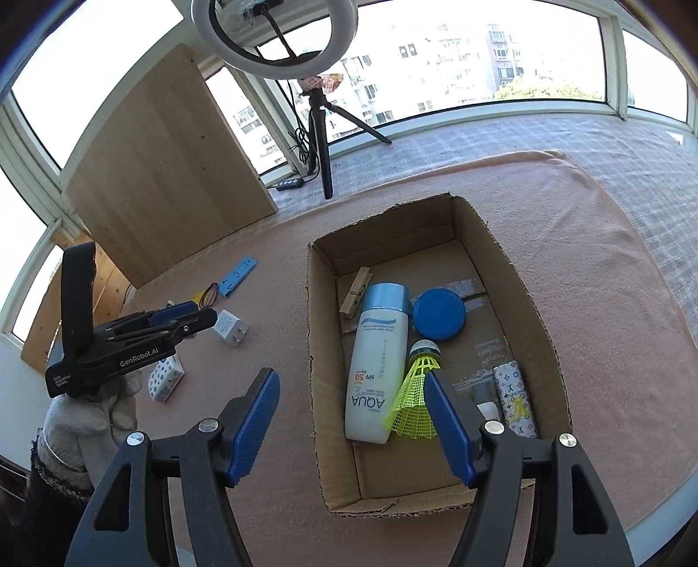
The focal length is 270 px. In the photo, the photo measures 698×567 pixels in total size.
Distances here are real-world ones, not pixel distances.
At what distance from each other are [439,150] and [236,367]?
0.48m

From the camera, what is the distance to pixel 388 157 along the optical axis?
45.4 cm

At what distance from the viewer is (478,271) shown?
25.0 cm

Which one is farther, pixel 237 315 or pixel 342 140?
pixel 342 140

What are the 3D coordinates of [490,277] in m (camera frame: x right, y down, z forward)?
(0.130, -0.023, 0.225)

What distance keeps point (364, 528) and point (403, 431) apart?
100 millimetres

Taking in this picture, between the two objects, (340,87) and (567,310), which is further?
(340,87)

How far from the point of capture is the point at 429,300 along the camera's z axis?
0.24 metres

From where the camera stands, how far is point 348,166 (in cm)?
48.7

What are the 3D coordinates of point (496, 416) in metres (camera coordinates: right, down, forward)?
(0.107, 0.084, 0.164)

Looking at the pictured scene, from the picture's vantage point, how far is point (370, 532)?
166mm

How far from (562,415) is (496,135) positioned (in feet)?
1.63

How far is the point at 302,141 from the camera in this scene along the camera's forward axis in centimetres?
44.8

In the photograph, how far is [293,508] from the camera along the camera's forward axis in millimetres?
198

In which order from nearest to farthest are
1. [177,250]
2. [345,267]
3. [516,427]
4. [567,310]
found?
[516,427] → [567,310] → [345,267] → [177,250]

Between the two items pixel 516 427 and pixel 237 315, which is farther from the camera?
pixel 237 315

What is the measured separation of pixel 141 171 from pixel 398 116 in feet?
1.88

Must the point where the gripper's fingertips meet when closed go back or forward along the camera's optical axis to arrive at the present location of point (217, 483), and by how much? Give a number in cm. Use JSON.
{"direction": "back", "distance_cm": 7.8}

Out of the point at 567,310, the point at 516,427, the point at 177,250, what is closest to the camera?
the point at 516,427

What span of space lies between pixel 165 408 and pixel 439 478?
401 mm

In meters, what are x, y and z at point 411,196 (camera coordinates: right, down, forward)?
(0.088, -0.153, 0.361)

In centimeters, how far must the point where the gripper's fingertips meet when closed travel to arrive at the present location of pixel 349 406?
9.5

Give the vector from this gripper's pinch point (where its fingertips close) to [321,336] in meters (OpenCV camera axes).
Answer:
(-0.027, -0.006, 0.107)

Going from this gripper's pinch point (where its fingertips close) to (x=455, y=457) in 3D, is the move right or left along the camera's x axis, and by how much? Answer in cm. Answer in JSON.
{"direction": "right", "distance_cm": 3.2}

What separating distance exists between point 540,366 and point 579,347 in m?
0.08

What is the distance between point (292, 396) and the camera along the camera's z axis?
0.27 m

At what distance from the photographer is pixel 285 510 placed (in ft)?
0.65
